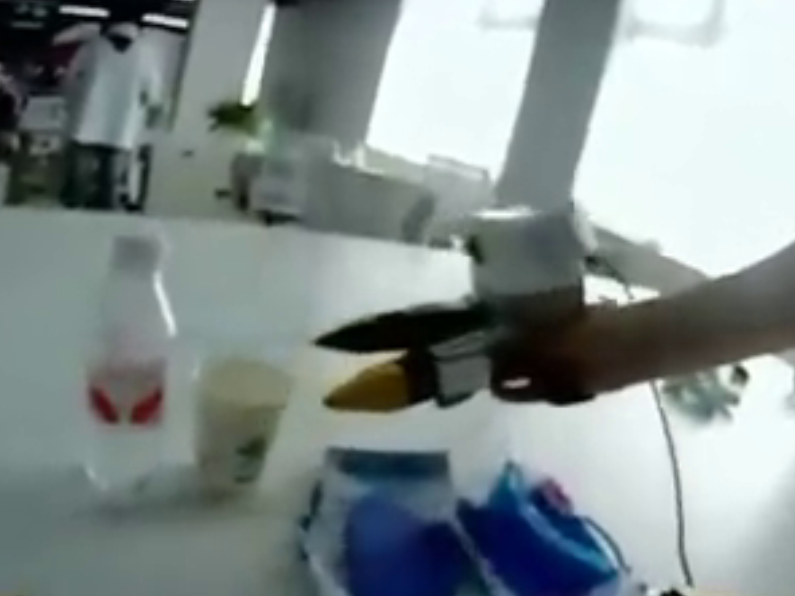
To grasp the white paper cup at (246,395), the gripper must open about 5.2 centimetres.
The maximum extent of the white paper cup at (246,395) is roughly 9.8 centimetres.
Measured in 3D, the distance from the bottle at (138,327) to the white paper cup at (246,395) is 10.1 centimetres.
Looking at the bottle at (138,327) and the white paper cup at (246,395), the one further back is the white paper cup.
